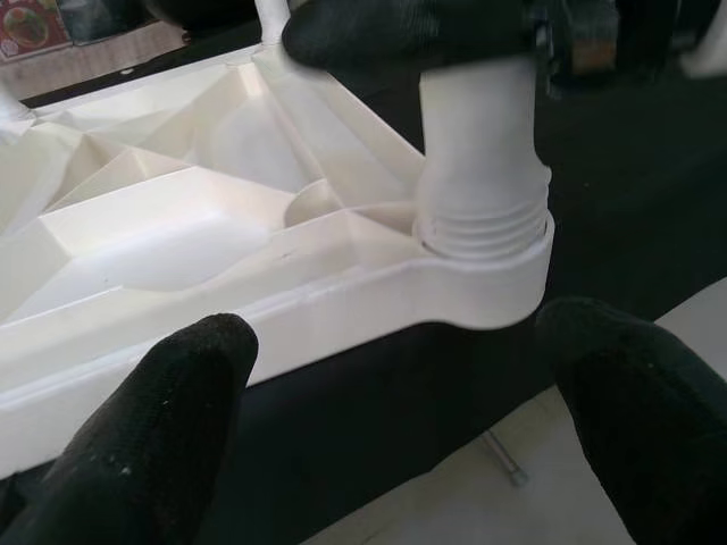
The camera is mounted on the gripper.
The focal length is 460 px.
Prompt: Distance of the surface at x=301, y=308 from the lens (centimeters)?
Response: 20.0

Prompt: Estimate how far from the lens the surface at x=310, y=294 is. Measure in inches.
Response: 7.8

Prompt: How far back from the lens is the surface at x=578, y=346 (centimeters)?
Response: 8.5

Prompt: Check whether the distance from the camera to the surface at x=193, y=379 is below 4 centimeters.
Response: No.

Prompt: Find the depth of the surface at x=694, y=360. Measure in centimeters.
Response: 6.9

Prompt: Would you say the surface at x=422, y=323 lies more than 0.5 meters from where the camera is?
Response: No.

